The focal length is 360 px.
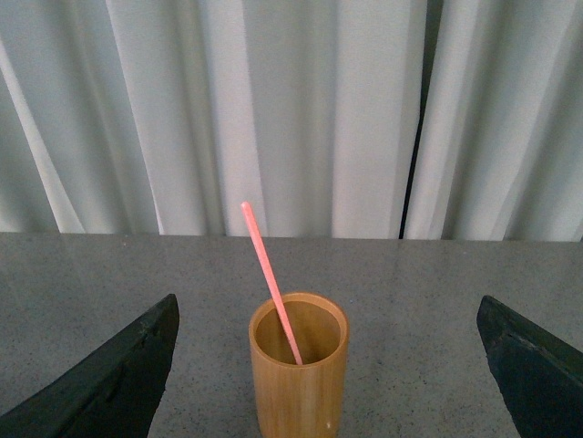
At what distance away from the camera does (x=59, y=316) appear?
492mm

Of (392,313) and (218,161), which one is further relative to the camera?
(218,161)

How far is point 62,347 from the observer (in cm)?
44.5

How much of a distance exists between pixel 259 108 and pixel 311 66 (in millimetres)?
98

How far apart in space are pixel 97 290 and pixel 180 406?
0.26 meters

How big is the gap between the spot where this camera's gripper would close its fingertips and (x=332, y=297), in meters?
0.43

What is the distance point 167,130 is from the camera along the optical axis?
55.9cm

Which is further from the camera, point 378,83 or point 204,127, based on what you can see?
point 204,127

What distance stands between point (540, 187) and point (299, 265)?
17.19 inches

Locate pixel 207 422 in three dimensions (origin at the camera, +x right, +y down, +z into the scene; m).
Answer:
(-0.084, 0.196, 0.357)

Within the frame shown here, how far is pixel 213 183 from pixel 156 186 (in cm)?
9.7

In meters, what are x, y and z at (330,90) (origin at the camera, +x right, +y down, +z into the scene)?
(0.057, -0.199, 0.542)

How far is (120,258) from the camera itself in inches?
23.83

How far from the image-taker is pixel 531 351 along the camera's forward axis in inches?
3.13

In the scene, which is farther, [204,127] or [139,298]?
[204,127]

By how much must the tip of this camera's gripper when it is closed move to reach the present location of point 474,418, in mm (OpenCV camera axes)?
(172, 170, 255)

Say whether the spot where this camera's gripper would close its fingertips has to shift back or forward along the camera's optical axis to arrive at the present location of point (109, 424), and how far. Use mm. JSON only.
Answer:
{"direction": "back", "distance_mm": 31}

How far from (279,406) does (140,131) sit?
45.2 cm

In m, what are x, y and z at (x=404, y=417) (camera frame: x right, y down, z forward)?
(0.112, 0.192, 0.358)

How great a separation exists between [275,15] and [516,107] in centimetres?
36.4

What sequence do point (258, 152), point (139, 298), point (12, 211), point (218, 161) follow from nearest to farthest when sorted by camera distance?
point (139, 298) < point (258, 152) < point (218, 161) < point (12, 211)

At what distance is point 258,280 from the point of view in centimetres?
55.1

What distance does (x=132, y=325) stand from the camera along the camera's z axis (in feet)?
0.28

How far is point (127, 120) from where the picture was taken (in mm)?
603

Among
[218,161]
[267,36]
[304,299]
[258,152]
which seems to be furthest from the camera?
[218,161]

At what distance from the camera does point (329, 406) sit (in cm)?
29.3

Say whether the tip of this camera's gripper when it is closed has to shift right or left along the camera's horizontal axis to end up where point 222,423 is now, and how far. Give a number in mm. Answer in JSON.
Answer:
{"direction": "left", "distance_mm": 76}
